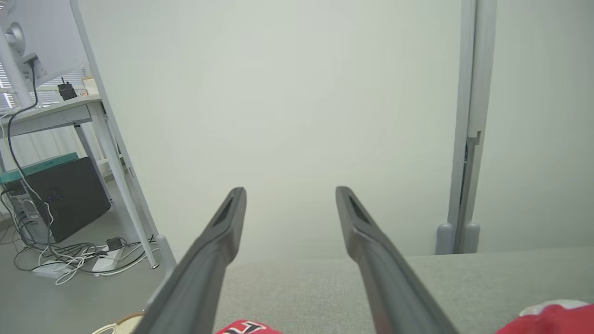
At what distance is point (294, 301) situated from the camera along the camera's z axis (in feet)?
1.074

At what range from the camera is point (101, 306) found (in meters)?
0.805

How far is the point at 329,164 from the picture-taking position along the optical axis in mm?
632

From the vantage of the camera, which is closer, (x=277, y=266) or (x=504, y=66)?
(x=277, y=266)

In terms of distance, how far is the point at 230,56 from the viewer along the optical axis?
562mm

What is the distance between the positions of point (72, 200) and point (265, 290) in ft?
5.621

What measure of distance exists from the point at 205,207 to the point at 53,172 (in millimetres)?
1276

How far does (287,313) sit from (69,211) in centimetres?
175.8

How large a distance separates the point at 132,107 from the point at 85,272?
35.42 inches

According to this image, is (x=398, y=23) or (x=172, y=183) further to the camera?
(x=172, y=183)

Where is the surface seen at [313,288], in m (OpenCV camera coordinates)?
(0.024, 0.172, 0.348)

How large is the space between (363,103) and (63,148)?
279.8 cm

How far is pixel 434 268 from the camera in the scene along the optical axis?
1.147 ft

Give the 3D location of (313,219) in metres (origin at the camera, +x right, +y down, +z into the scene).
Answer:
(0.046, 0.130, 0.697)

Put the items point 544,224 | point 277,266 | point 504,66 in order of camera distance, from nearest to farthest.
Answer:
point 277,266 → point 504,66 → point 544,224

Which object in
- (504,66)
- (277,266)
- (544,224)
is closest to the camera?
(277,266)

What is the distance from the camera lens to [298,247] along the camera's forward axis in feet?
2.432

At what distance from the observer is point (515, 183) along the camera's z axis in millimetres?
576

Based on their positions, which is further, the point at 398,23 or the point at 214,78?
the point at 214,78

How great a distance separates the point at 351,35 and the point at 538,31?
16.02 inches

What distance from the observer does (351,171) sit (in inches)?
24.89

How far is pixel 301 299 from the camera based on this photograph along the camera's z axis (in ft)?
1.085

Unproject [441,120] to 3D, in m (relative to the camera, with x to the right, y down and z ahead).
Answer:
(0.355, -0.139, 0.560)
